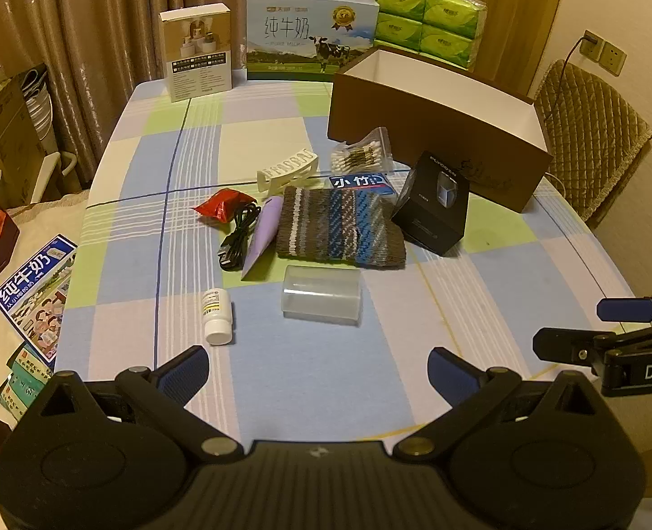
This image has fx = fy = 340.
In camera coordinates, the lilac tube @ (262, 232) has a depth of 0.347 metres.
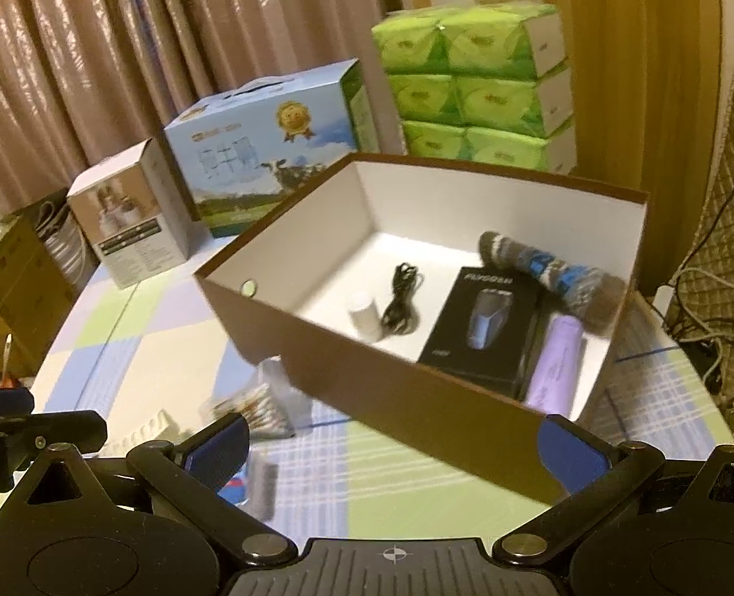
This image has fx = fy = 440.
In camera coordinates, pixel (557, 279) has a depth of 0.356 metres.
